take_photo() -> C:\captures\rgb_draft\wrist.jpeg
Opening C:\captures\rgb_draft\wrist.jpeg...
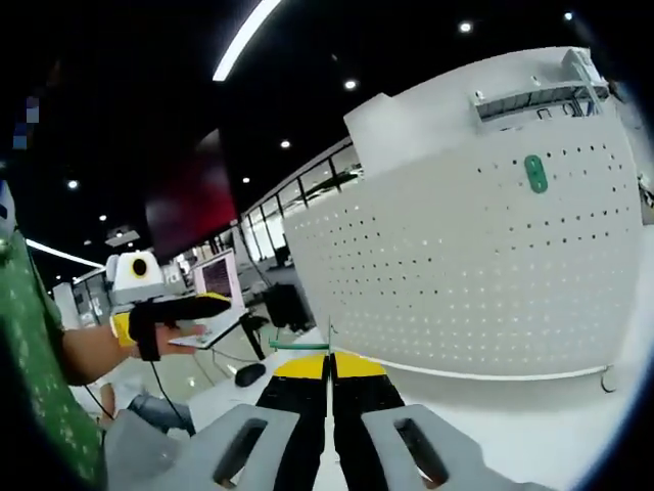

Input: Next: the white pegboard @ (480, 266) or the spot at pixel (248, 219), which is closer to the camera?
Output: The white pegboard @ (480, 266)
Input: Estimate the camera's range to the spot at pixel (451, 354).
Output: 0.30 m
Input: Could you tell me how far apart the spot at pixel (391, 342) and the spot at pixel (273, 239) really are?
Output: 5.77 m
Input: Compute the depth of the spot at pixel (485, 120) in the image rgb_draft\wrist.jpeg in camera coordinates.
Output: 1.58 m
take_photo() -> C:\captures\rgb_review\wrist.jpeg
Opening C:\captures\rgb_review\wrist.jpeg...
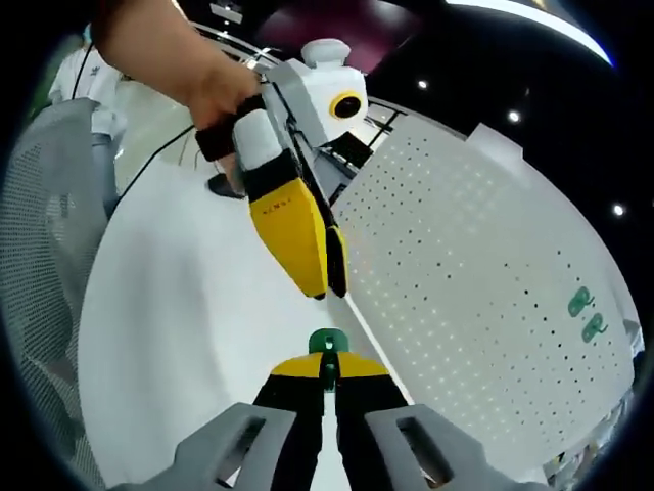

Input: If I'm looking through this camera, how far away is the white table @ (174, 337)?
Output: 0.16 m
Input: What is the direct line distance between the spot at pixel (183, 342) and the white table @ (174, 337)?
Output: 0.01 m
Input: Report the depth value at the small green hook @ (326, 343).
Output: 0.12 m
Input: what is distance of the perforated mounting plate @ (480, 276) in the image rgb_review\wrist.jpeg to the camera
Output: 0.25 m
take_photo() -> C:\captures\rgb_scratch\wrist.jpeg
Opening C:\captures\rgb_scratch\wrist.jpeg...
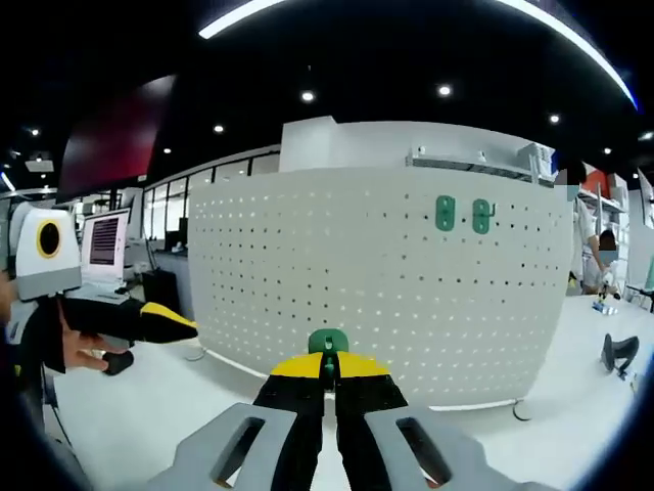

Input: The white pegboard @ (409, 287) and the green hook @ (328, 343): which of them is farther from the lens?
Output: The white pegboard
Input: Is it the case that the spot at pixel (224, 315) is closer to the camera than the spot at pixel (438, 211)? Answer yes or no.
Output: No
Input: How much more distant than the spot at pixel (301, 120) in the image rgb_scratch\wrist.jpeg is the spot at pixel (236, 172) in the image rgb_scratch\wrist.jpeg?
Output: 1.16 m
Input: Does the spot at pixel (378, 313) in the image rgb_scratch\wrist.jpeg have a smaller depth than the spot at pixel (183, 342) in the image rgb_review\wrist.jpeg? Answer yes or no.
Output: No
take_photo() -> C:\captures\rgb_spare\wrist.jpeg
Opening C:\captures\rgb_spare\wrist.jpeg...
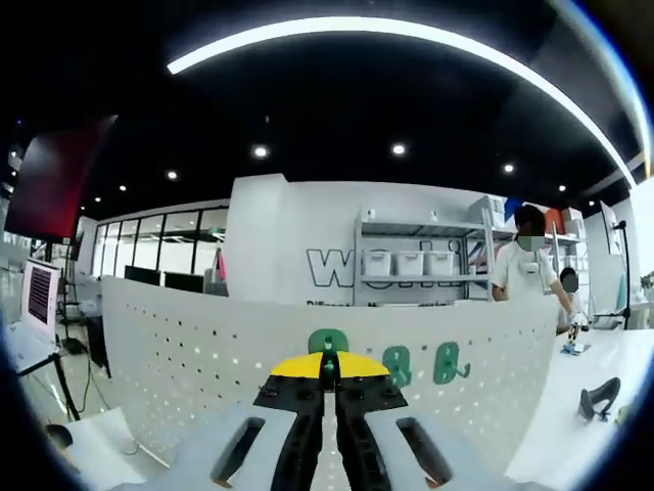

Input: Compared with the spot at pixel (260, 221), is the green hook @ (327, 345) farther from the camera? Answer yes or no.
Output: No
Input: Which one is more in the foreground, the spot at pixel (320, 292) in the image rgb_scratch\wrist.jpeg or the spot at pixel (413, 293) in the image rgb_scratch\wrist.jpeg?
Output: The spot at pixel (413, 293) in the image rgb_scratch\wrist.jpeg
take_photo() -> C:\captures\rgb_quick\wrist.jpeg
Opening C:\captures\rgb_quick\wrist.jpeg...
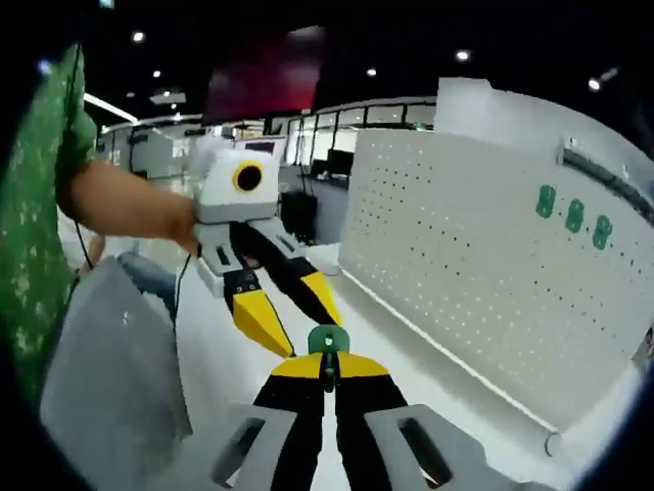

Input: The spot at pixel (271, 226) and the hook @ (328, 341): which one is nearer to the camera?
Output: The hook @ (328, 341)
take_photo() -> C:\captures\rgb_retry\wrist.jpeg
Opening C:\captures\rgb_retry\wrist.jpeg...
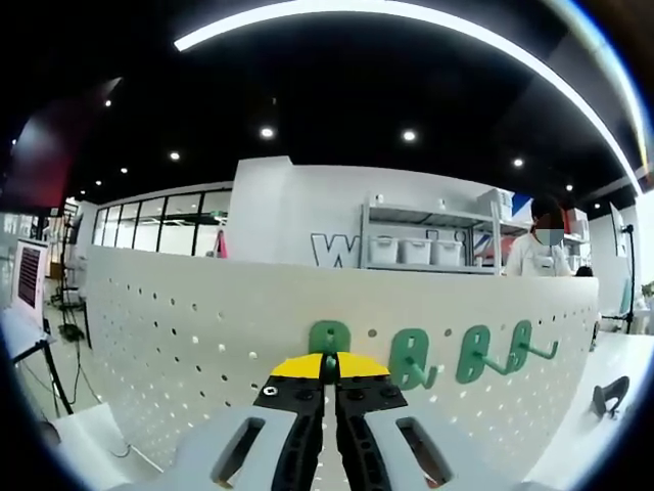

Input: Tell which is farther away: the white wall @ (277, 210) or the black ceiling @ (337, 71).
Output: The white wall
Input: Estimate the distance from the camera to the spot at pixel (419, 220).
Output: 2.32 m
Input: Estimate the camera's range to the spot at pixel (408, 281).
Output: 0.12 m
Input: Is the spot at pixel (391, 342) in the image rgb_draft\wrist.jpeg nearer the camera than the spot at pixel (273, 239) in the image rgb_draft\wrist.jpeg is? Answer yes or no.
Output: Yes
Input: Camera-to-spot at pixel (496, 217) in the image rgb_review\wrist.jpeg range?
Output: 0.25 m
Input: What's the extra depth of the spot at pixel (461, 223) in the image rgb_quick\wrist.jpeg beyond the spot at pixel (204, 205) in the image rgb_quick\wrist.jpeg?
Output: 0.14 m
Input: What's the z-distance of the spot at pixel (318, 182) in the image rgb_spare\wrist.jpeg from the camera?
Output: 2.77 m
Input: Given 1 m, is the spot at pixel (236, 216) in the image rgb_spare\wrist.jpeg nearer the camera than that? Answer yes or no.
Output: No
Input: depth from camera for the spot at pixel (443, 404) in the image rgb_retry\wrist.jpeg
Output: 0.11 m
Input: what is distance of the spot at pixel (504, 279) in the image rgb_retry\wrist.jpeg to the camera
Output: 0.12 m
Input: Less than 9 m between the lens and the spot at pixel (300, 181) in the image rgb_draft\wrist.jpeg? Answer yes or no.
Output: Yes
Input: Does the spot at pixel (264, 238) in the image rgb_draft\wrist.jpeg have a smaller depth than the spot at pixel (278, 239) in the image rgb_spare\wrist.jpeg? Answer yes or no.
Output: No
